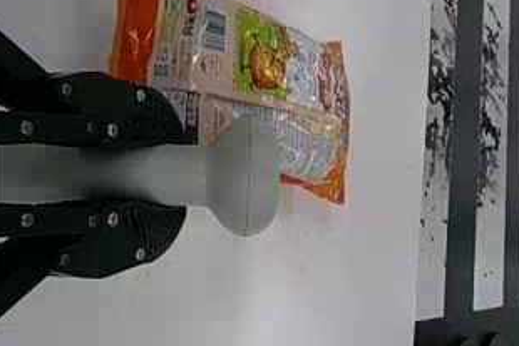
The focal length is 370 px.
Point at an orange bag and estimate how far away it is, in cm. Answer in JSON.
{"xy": [231, 64], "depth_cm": 27.5}
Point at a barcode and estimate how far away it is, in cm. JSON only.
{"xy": [215, 19], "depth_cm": 27.1}
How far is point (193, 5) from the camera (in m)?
0.27
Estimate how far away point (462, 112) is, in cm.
213.9
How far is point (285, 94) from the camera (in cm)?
30.3
